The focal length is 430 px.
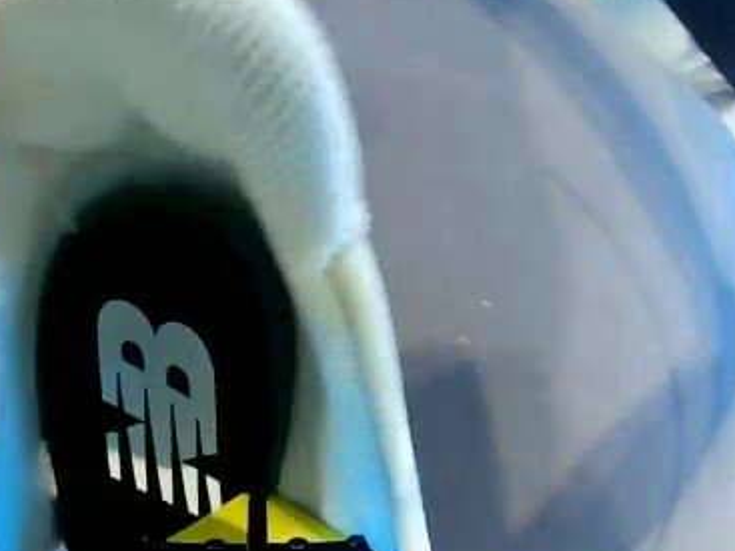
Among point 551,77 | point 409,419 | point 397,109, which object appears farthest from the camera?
point 551,77

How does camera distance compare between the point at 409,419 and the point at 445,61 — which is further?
the point at 445,61

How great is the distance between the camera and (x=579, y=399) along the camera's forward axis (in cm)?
18.5

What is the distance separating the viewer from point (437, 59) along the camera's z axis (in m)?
0.193

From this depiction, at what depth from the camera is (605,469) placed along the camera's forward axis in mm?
188

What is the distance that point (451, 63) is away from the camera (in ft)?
0.644

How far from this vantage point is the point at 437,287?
0.164 meters

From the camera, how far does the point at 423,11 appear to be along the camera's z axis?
200 mm

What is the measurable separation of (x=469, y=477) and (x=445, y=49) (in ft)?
0.658

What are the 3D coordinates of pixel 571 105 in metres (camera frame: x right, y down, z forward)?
(0.133, -0.107, 0.229)

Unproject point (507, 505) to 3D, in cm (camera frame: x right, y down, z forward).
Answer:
(6.8, 9.6, 16.0)

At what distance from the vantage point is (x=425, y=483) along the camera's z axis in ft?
0.485

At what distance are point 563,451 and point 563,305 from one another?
0.068 metres

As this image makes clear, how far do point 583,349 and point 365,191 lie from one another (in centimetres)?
13.1

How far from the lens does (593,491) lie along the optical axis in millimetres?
182

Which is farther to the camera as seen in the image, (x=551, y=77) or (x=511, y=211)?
(x=551, y=77)

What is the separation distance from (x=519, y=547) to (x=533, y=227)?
0.147 metres
